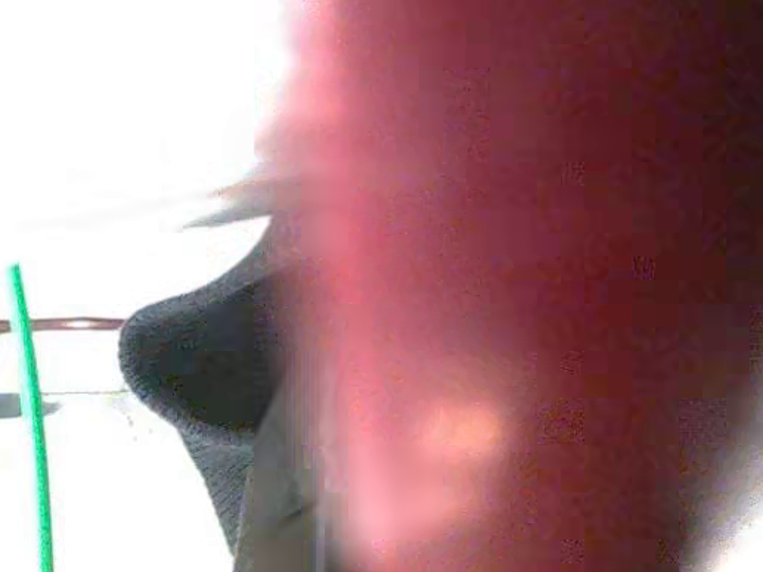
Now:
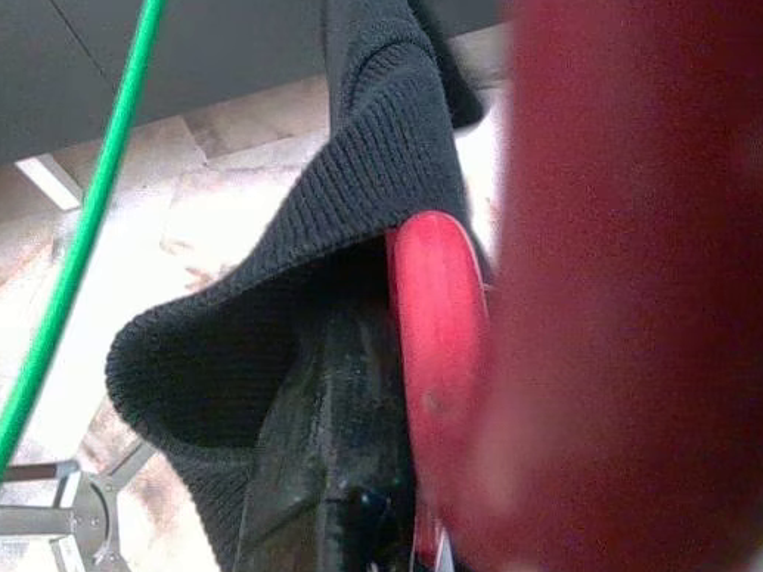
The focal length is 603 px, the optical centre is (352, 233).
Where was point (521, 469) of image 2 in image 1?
out of view
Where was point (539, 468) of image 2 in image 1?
out of view
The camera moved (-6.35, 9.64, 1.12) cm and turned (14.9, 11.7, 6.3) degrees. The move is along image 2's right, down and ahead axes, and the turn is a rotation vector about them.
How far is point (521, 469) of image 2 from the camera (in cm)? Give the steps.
Same point in image 1: out of view, so can't triangulate
Estimated depth: about 6.8 cm
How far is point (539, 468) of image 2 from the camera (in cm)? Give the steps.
Same point in image 1: out of view, so can't triangulate
Estimated depth: about 6.7 cm
